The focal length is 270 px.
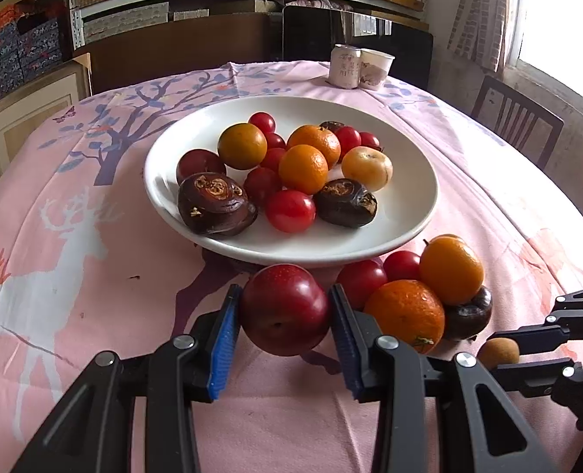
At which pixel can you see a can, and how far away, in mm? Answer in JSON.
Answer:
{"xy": [344, 66], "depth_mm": 446}

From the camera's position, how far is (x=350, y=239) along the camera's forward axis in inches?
7.29

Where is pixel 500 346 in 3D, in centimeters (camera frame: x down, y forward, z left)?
(6.3, 10.6, -11.7)

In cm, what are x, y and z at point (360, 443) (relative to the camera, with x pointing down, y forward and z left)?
(10.4, 10.1, -3.5)

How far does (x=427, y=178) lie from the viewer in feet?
0.689

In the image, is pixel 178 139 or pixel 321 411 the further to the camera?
pixel 178 139

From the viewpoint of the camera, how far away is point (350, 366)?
0.255 ft

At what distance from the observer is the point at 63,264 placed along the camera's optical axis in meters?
0.152

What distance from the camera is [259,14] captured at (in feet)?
2.875

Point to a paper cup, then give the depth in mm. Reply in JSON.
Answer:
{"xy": [375, 68], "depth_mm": 452}

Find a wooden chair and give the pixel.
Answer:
(514, 118)

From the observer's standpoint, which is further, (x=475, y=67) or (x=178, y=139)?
(x=475, y=67)

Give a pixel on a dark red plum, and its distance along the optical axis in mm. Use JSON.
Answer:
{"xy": [283, 310], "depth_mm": 100}

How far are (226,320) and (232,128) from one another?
14.3 centimetres

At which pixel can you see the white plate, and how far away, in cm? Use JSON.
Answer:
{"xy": [401, 218], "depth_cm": 19.7}

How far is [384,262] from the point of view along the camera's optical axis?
0.555 ft

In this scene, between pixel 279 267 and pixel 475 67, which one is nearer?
pixel 279 267

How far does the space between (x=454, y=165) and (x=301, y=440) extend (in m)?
0.339

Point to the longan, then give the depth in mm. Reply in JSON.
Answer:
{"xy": [498, 352], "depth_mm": 104}

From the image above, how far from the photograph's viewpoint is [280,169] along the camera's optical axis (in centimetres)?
18.1

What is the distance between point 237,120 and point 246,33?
3.273 ft

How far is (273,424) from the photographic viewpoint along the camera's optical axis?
108 mm

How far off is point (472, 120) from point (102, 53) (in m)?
1.312
